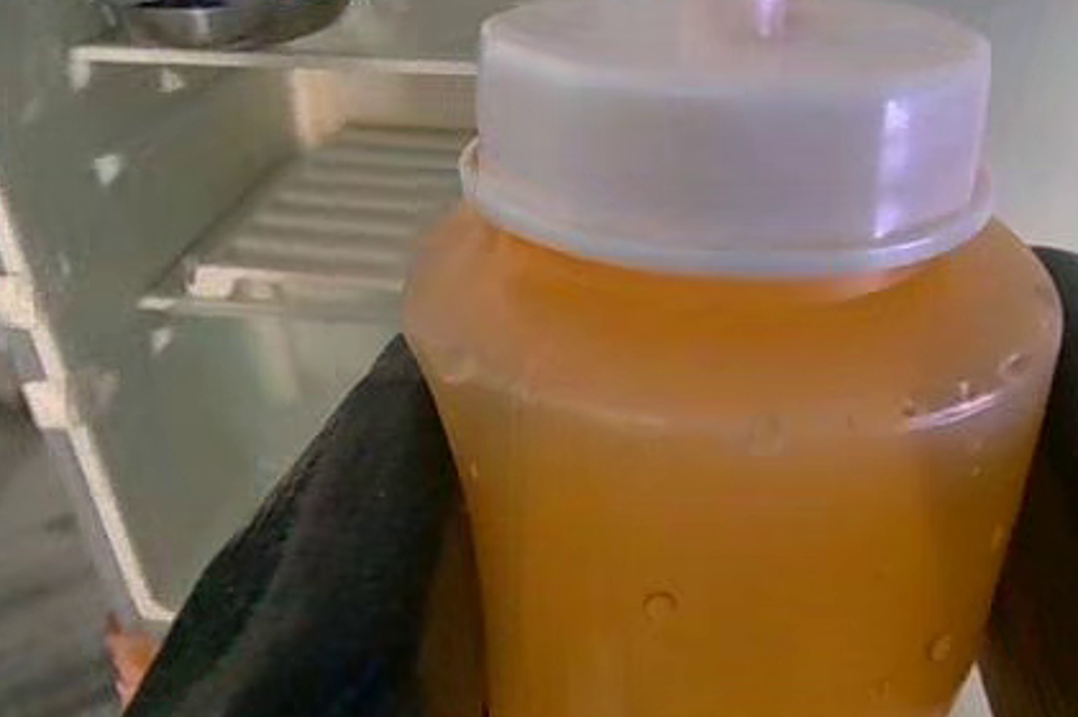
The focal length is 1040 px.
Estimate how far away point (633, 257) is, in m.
0.061
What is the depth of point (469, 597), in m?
0.069
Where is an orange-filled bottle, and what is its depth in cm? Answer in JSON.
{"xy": [733, 331], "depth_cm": 6.2}
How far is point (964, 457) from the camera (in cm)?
6.3
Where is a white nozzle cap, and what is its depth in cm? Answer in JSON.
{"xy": [718, 126], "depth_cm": 5.7}
